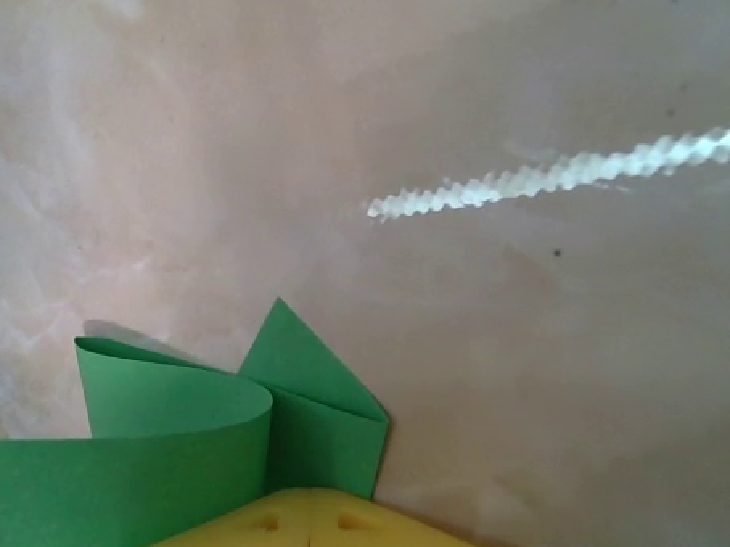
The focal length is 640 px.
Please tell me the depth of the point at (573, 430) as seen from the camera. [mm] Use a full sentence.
Along the camera's viewing axis, the point at (573, 430) is 66 mm out.
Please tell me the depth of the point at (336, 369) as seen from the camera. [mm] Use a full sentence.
Along the camera's viewing axis, the point at (336, 369) is 82 mm out.
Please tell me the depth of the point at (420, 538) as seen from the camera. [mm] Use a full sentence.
Along the camera's viewing axis, the point at (420, 538) is 75 mm out.
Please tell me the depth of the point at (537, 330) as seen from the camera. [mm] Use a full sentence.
Along the camera's viewing axis, the point at (537, 330) is 65 mm out.
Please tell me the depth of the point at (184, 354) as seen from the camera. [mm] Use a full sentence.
Along the camera's viewing axis, the point at (184, 354) is 102 mm out.
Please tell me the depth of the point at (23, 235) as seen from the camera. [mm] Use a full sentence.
Along the camera's viewing axis, the point at (23, 235) is 124 mm out.
